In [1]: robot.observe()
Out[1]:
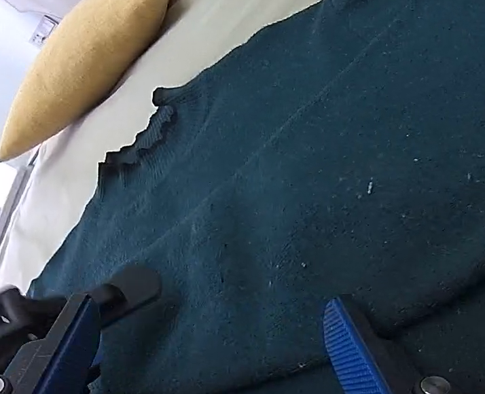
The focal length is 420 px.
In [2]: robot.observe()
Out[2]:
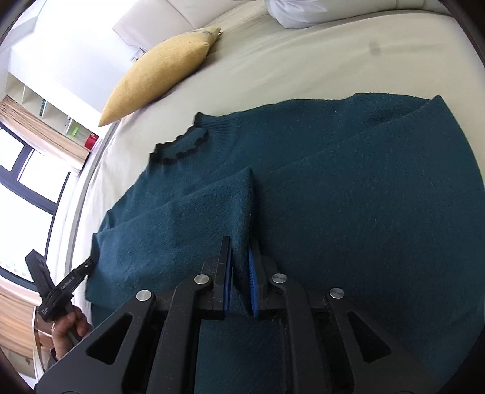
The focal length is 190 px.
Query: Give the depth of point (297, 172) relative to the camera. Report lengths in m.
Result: About 0.129 metres.
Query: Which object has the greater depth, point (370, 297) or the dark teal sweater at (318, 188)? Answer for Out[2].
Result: The dark teal sweater at (318, 188).
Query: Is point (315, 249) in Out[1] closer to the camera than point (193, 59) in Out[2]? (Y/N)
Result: Y.
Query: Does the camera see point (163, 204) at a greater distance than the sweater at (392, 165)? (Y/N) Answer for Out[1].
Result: Y.
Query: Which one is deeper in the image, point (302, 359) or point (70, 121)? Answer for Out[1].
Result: Point (70, 121).
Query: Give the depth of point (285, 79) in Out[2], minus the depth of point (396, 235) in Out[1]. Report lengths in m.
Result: 0.064 metres.
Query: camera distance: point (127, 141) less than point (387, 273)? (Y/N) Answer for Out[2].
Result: N.
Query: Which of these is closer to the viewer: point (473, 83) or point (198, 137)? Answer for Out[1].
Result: Point (473, 83).
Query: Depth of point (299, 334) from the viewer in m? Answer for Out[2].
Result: About 0.047 metres.
